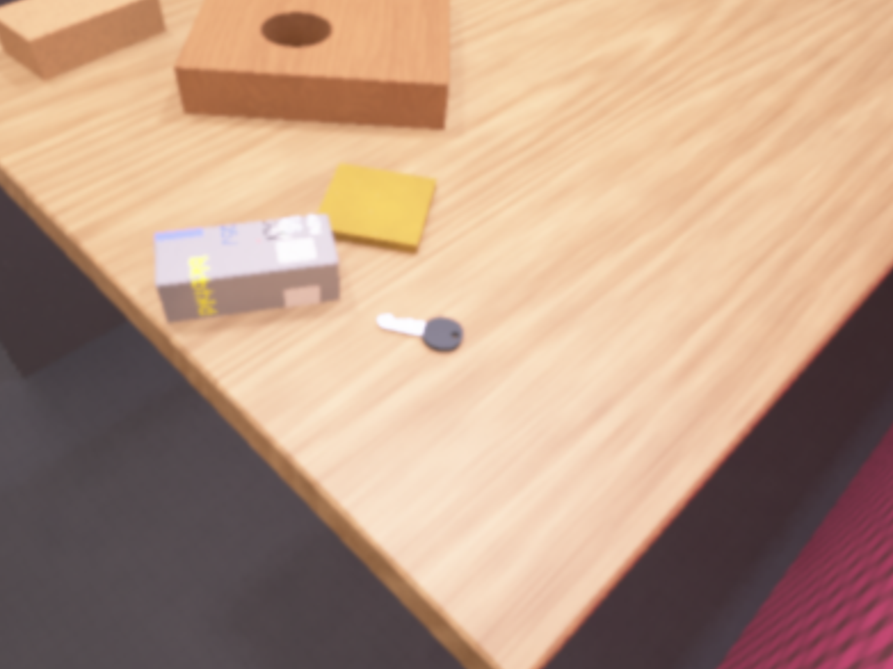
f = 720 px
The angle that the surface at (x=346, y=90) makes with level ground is 89°.
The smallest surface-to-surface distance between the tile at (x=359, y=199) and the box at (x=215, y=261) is 10 mm.
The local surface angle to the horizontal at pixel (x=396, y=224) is 0°.
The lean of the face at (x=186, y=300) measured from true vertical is 0°.
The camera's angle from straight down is 41°.
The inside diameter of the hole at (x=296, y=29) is 48 mm.
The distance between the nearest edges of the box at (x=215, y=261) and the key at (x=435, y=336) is 24 mm.
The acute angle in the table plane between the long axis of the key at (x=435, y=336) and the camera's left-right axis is 21°.
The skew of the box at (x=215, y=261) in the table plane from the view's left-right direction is 15°.
